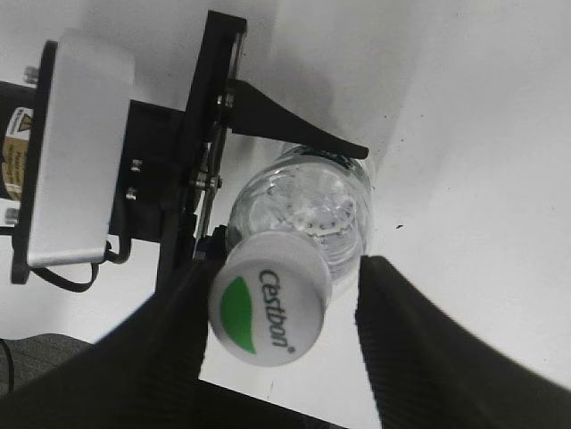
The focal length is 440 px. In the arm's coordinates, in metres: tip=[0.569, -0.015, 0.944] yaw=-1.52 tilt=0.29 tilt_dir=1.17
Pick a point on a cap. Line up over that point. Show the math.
Cap: pixel (266, 308)
Spot straight below the gripper: (283, 289)
Error right in the image ≈ 0.000 m
Error up in the image ≈ 0.004 m
Image right, in the arm's axes = (cos(yaw), sin(yaw)) = (cos(-1.52), sin(-1.52)) = (0.051, -0.999)
Image up, in the arm's axes = (-sin(yaw), cos(yaw)) = (0.999, 0.051)
Move = error right · image right + error up · image up = 0.000 · (0.051, -0.999) + 0.004 · (0.999, 0.051) = (0.004, 0.000) m
Target = tip + move = (0.569, -0.015) + (0.004, 0.000) = (0.573, -0.015) m
Length of the move = √(0.004² + 0.000²) = 0.004 m
Lined up before moving (within 0.02 m)? 0.004 < 0.02, so yes
